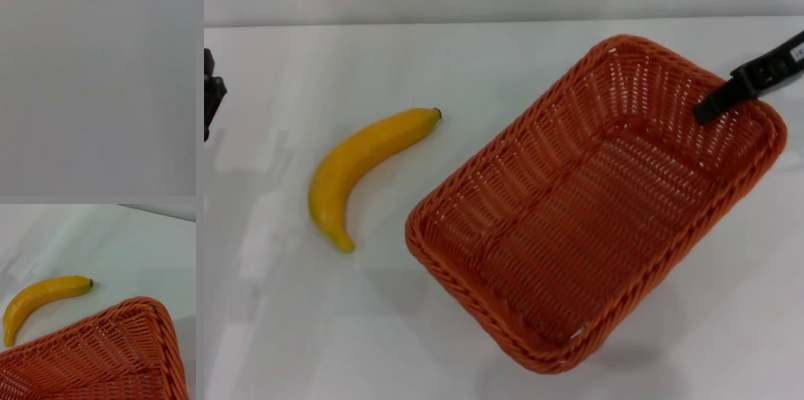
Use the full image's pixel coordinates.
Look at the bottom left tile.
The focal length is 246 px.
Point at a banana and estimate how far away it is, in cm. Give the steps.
Position in the image: (41, 297)
Edge pixels: (3, 328), (76, 275)
Apparent size = sqrt((76 - 3)**2 + (328 - 275)**2) = 90 px
Real size ~ 15.8 cm
Distance = focal length * real size / apparent size = 246 * 15.8 / 90 = 43.2 cm
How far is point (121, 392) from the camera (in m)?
0.31
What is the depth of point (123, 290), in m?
0.40
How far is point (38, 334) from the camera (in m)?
0.43
